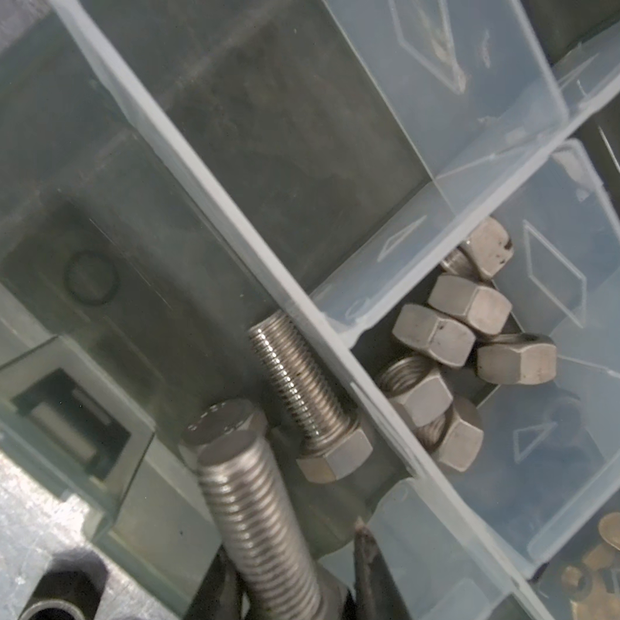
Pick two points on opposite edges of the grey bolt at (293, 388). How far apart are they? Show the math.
True size ≈ 5.0 cm
Endpoints: (253, 327), (350, 473)
Size in the image = √((350 − 253)² + (473 − 327)²) = 175 px
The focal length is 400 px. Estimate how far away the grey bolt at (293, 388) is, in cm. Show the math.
Depth = focal length × true size / size in the image = 400 × 5.0 / 175 = 11.4 cm
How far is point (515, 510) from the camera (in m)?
0.111
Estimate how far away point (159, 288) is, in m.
0.123
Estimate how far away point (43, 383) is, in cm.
9.7
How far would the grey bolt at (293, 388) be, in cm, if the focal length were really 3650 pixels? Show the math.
Depth = focal length × true size / size in the image = 3650 × 5.0 / 175 = 104.3 cm
